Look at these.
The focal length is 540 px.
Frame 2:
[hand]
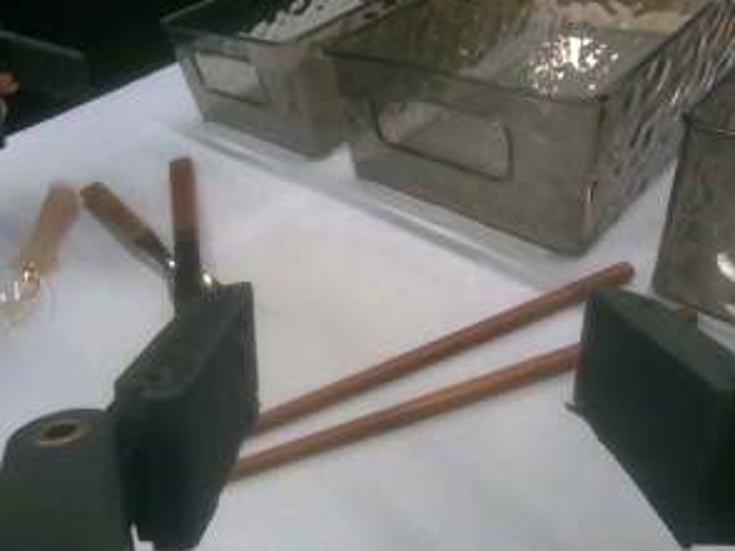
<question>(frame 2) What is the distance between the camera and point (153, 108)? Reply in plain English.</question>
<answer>47.1 cm or so.</answer>
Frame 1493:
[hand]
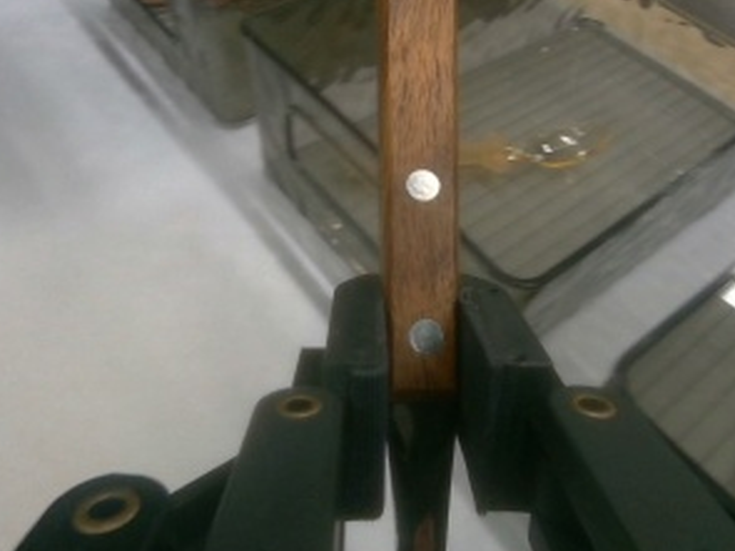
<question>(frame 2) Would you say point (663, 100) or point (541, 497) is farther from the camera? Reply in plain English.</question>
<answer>It would be point (663, 100).</answer>
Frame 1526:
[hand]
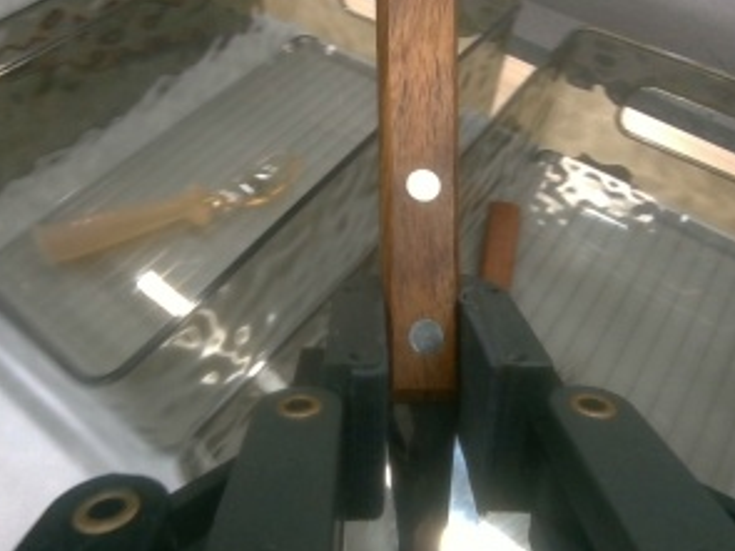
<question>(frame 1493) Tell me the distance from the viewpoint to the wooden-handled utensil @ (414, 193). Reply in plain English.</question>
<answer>Estimated at 8.5 cm.</answer>
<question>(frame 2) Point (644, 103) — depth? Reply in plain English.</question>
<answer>It's about 22.1 cm away.</answer>
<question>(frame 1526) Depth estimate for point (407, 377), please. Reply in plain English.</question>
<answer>Looks like 8.4 cm.</answer>
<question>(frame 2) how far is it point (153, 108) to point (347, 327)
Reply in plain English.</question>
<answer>Roughly 33.8 cm in a straight line.</answer>
